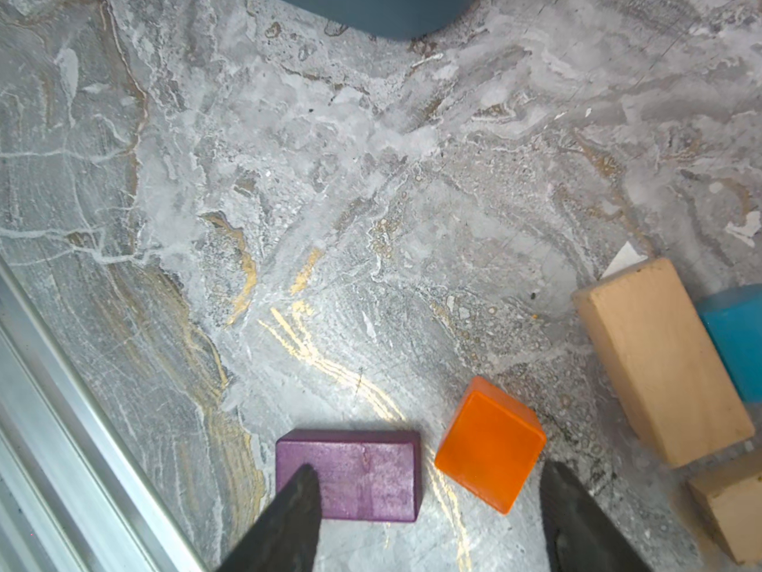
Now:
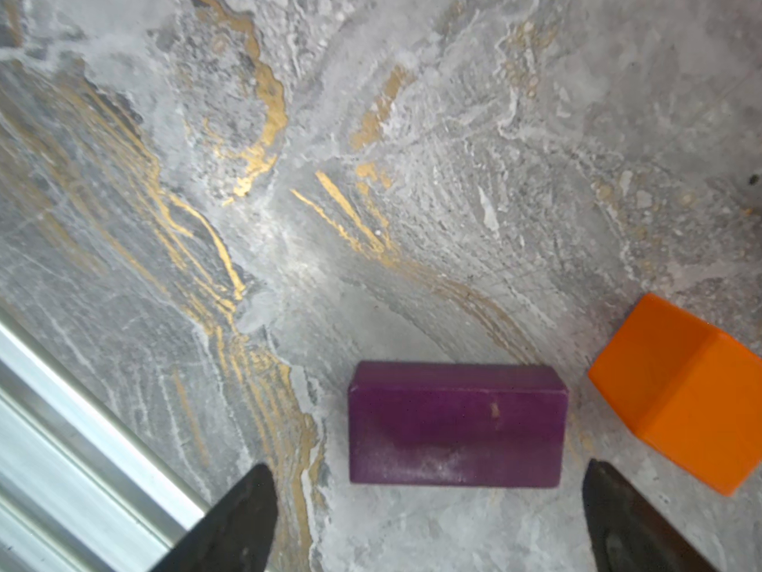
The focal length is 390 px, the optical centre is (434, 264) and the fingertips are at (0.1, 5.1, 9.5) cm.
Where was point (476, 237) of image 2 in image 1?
[362, 342]
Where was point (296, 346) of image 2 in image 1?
[254, 419]
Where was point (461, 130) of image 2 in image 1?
[350, 279]
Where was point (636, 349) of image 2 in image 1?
[458, 413]
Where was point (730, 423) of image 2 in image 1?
[494, 457]
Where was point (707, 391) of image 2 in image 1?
[474, 433]
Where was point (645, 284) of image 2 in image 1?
[474, 369]
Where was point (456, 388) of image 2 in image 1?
[341, 447]
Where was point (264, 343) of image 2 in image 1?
[236, 418]
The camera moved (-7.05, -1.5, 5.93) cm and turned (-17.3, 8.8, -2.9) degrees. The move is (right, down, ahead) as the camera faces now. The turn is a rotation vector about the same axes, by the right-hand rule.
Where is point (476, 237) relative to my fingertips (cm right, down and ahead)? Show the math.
In image 1: (362, 342)
Lens distortion: small
Corrected for the turn = (362, 342) rotated by (17.3, -8.8, 2.9) degrees = (298, 218)
Disparity in x = 298 - 476 = -178 px
Pixels from centre = 298 - 434 = -136 px
Depth = (focal length · move right - pixels from centre · move ahead) / disparity = (390 · (-7.05) - (-136) · 5.93) / (-178) = (-2749.5 - (-806.48)) / (-178) = -1943.02 / (-178) = 10.9 cm
Right of the camera = (x - centre x) · depth / focal length = (476 - 434) · 10.9 / 390 = 1.2 cm
Down from the camera = (y - centre y) · depth / focal length = (237 - 264) · 10.9 / 390 = -0.8 cm
Offset = (right, down, depth) - fingertips = (1.2, -0.8, 10.9) - (0.1, 5.1, 9.5) = (1.1, -5.9, 1.4) cm
Is that point where the fingertips would close? no
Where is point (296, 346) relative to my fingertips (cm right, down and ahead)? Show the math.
In image 1: (254, 419)
Lens distortion: small
Corrected for the turn = (254, 419) rotated by (17.3, -8.8, 2.9) degrees = (186, 290)
Disparity in x = 186 - 296 = -110 px
Pixels from centre = 186 - 434 = -248 px
Depth = (focal length · move right - pixels from centre · move ahead) / disparity = (390 · (-7.05) - (-248) · 5.93) / (-110) = (-2749.5 - (-1470.64)) / (-110) = -1278.86 / (-110) = 11.6 cm
Right of the camera = (x - centre x) · depth / focal length = (296 - 434) · 11.6 / 390 = -4.1 cm
Down from the camera = (y - centre y) · depth / focal length = (346 - 264) · 11.6 / 390 = 2.4 cm
Offset = (right, down, depth) - fingertips = (-4.1, 2.4, 11.6) - (0.1, 5.1, 9.5) = (-4.2, -2.7, 2.1) cm
Is that point where the fingertips would close? no
